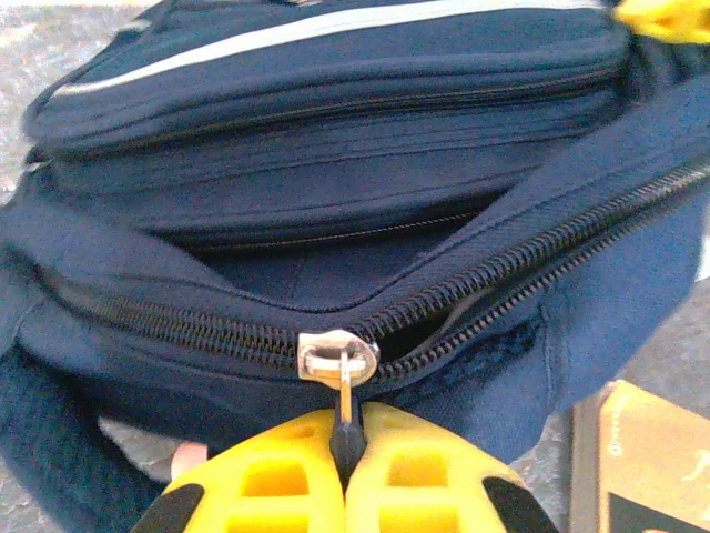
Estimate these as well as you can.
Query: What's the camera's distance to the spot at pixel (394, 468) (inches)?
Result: ~2.7in.
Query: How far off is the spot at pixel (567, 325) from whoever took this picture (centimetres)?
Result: ~10.6cm.
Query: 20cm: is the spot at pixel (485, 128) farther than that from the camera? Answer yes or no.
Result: No.
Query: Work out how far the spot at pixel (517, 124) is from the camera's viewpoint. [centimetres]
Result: ~13.7cm.
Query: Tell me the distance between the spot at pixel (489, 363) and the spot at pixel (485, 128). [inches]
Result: ~2.9in.
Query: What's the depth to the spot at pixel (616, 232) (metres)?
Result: ~0.098m.
